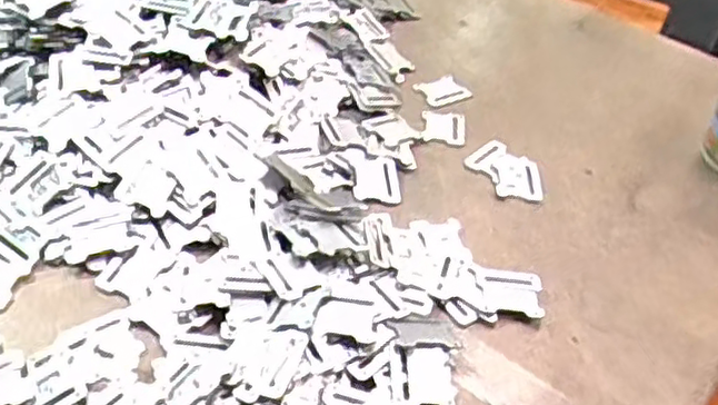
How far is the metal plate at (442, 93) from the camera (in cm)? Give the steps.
Endpoints: (412, 86), (472, 95)
Real size: about 6.5 cm
Size in the image = sqrt((472 - 412)^2 + (95 - 86)^2) = 61 px
Focal length: about 750 px
Distance = focal length * real size / size in the image = 750 * 6.5 / 61 = 79.9 cm
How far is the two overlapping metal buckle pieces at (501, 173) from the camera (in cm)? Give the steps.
Endpoints: (468, 155), (543, 200)
Real size: about 8.2 cm
Size in the image = sqrt((543 - 468)^2 + (200 - 155)^2) = 87 px
Distance = focal length * real size / size in the image = 750 * 8.2 / 87 = 70.7 cm
